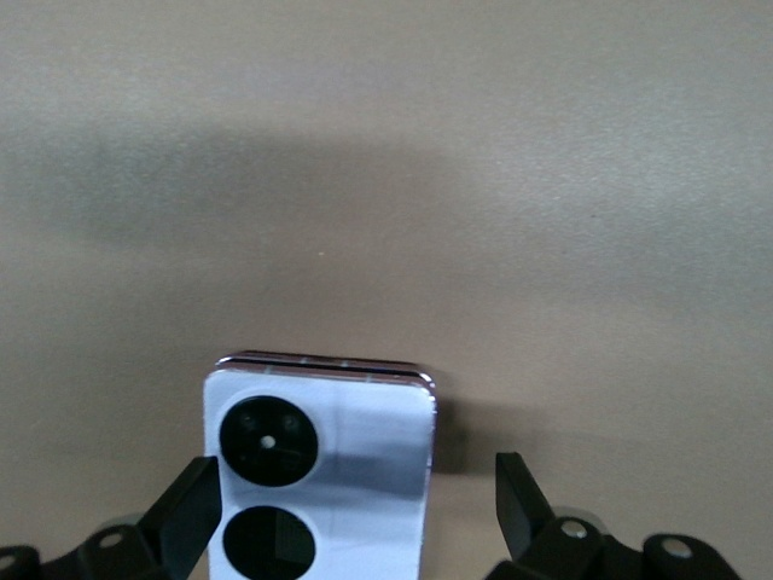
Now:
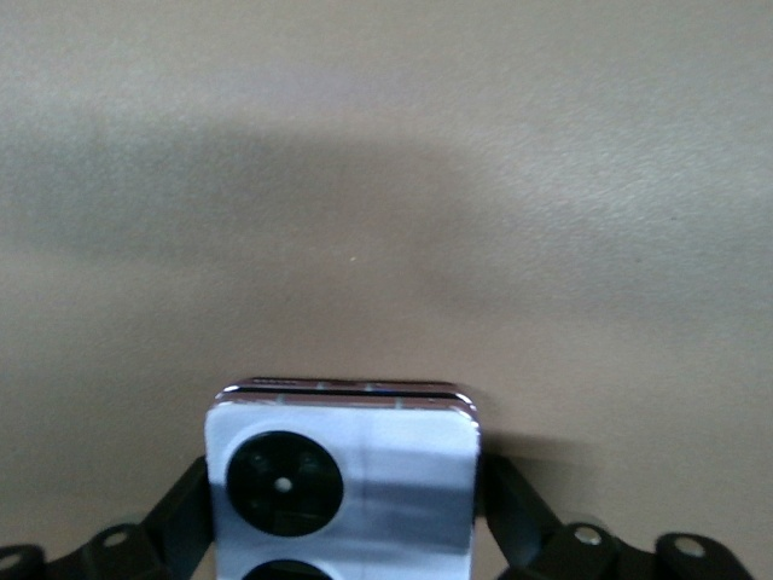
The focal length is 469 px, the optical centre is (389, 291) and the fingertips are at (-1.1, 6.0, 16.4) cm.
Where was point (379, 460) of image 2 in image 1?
[350, 424]
